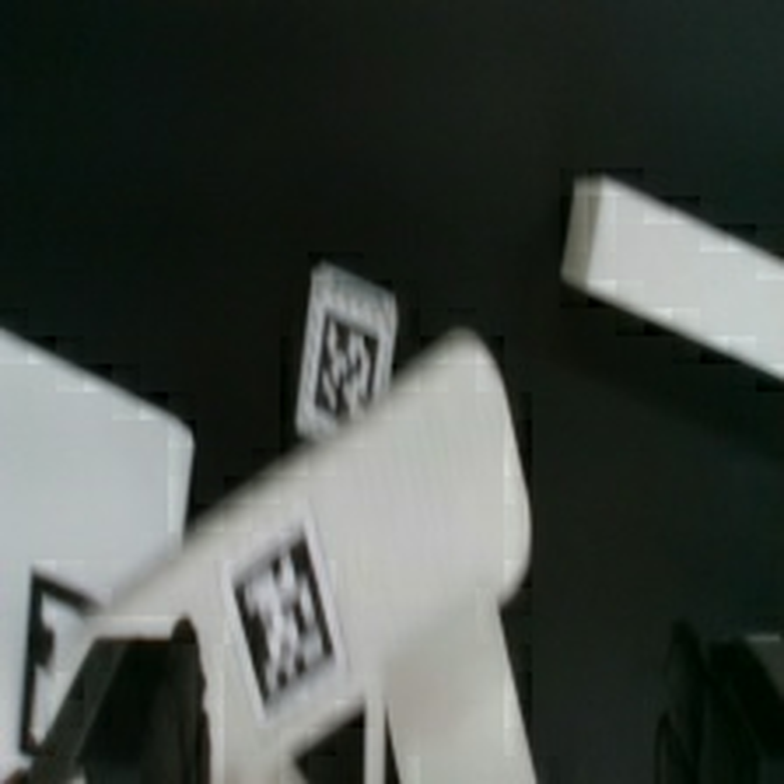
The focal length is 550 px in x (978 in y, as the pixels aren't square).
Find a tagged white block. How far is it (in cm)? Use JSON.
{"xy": [638, 253], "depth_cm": 19.1}
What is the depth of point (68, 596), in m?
0.23
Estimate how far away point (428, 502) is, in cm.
13.7
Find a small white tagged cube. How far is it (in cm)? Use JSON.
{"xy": [351, 323], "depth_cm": 19.4}
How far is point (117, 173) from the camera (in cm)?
21.7
